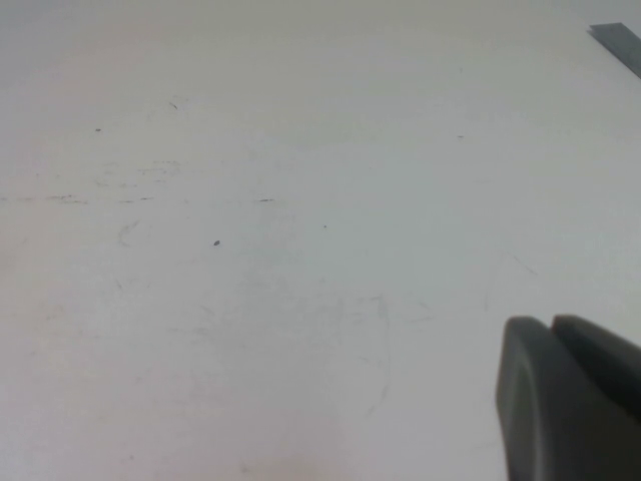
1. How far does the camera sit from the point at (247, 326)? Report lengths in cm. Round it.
32 cm
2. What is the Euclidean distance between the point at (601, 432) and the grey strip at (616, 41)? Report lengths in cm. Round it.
61 cm
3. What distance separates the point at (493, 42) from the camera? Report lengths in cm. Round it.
58 cm
